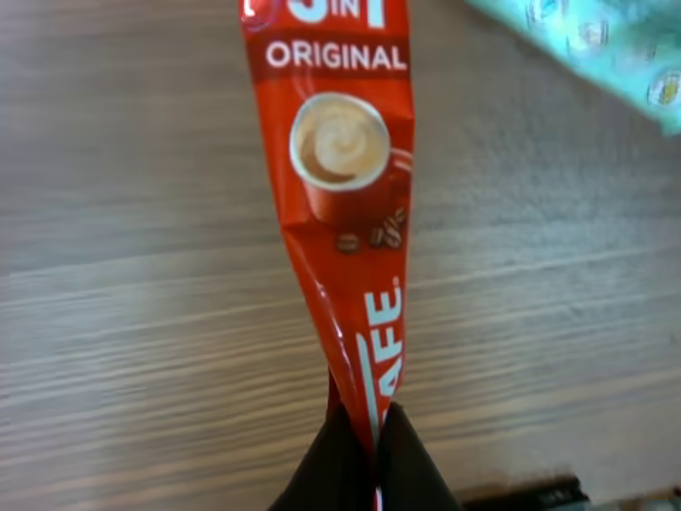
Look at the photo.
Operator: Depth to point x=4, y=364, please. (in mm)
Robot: Somewhere near 210 mm.
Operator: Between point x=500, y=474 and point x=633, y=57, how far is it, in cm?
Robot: My estimate is 29.7 cm.
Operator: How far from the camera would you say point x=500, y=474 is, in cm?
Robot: 33.1 cm or so.
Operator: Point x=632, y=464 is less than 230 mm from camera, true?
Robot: No
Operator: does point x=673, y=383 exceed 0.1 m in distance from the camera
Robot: Yes
